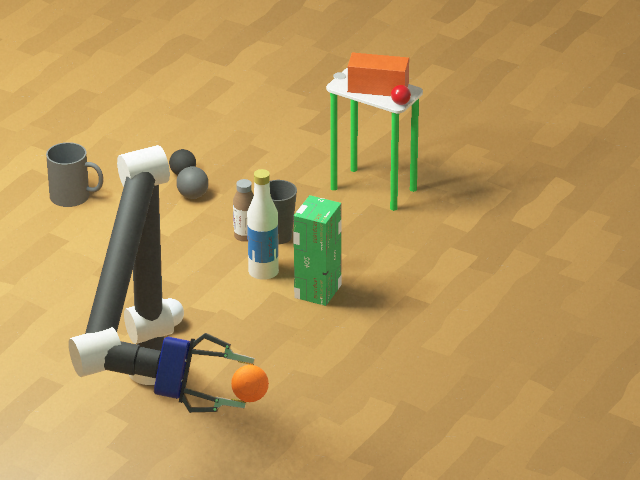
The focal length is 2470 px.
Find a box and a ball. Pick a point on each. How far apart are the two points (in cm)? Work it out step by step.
Box: at (317, 250), depth ≈ 472.3 cm
Ball: at (192, 182), depth ≈ 505.0 cm
Gap across the image ≈ 29.1 cm
Depth gap = 505.0 - 472.3 = 32.7 cm
Straight-line distance = sqrt(gap across the image^2 + depth gap^2) = sqrt(29.1^2 + 32.7^2) = 43.8 cm
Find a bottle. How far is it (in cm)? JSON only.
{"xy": [242, 208], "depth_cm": 492.3}
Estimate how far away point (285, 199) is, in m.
4.891
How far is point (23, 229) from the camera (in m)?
5.007
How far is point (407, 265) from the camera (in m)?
4.901
